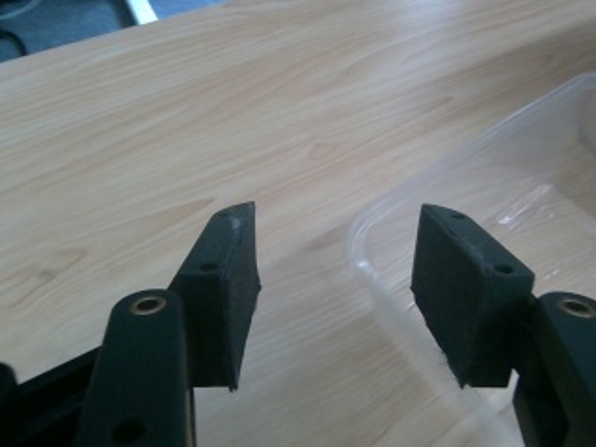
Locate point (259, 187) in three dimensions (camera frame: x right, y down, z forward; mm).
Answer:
(-22, -21, 237)

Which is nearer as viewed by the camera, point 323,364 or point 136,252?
point 323,364

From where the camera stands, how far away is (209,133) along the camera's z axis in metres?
0.262

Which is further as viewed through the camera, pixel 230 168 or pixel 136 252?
pixel 230 168

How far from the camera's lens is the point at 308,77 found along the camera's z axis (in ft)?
0.951

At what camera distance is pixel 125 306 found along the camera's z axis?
6.9cm

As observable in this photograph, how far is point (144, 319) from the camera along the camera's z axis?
66 millimetres

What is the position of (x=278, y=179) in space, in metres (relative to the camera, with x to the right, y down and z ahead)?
(-0.012, -0.026, 0.240)

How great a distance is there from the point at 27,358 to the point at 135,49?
234mm

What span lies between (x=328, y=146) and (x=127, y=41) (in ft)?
0.629

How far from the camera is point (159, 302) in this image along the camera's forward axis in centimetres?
7.0

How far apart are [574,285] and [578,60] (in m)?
0.194

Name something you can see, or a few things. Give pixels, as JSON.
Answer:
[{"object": "clear tub", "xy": [557, 196]}]

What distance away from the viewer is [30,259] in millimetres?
214

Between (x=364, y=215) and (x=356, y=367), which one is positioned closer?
(x=356, y=367)

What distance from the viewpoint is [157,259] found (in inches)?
8.37

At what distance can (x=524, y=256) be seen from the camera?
0.210m
